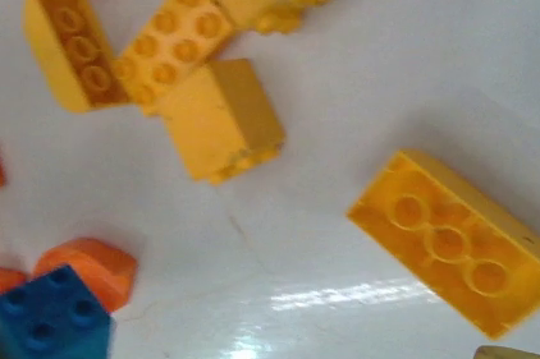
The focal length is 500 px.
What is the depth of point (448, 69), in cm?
17.0
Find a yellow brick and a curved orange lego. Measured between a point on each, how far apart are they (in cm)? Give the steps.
Yellow brick: pixel (484, 259), depth ≈ 15.8 cm
Curved orange lego: pixel (105, 268), depth ≈ 27.4 cm
Offset across the image ≈ 14.6 cm
Depth offset = 27.4 - 15.8 = 11.6 cm
Total distance = √(offset across the image² + depth offset²) = √(14.6² + 11.6²) = 18.6 cm
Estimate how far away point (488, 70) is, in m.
0.164
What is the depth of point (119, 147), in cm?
26.6
